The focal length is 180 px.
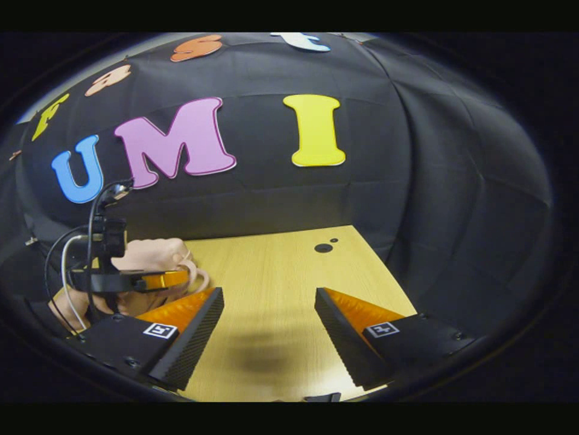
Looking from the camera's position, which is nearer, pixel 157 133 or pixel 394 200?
pixel 157 133

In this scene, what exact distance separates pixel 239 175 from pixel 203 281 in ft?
1.142

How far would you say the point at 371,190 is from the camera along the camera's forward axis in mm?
600

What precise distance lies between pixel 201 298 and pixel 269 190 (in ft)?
1.543

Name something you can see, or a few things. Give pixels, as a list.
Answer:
- suitcase (152, 252)

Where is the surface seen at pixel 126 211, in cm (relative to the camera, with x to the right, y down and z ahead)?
(-62.5, -4.5, 49.1)

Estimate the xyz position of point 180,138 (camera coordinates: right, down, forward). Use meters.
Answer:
(-0.299, -0.269, 0.402)

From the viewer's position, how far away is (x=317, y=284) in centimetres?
39.5

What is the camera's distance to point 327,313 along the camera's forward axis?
0.355ft

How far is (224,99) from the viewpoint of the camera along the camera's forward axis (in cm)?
36.5

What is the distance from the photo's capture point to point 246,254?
534mm

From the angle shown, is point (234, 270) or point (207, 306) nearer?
point (207, 306)

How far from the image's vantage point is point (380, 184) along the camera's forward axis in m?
0.589

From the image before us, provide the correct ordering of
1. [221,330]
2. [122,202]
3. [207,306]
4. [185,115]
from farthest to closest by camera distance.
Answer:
1. [122,202]
2. [185,115]
3. [221,330]
4. [207,306]

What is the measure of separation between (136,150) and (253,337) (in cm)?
66.6

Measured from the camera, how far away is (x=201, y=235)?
0.614m

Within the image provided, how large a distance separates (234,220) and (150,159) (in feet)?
1.245

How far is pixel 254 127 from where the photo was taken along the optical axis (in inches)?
17.04
